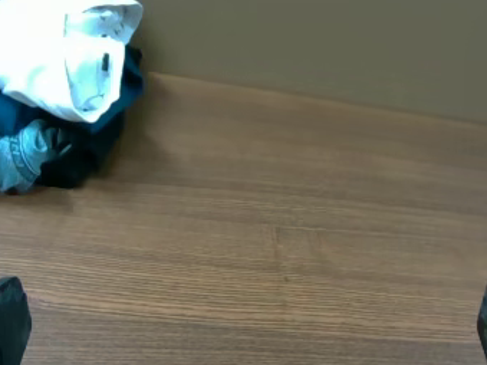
Operator: What's the z-distance of the white garment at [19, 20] from the camera?
A. 230 mm B. 358 mm C. 871 mm D. 559 mm
Robot: B
Operator: The white garment on the left side of the tool?
A. Yes B. No
Robot: A
